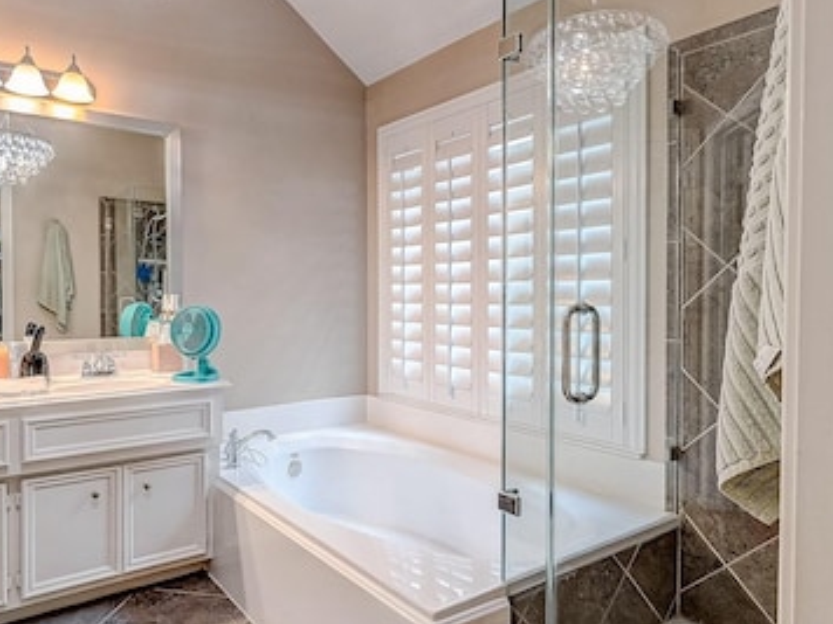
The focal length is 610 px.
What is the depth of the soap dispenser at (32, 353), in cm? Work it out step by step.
Endpoints: (33, 322), (33, 377)
Real span ≈ 22.9 cm
Span in pixels = 377 - 322 = 55 px
Distance from the camera = focal length × real span / span in pixels = 610 × 22.9 / 55 = 254.0 cm
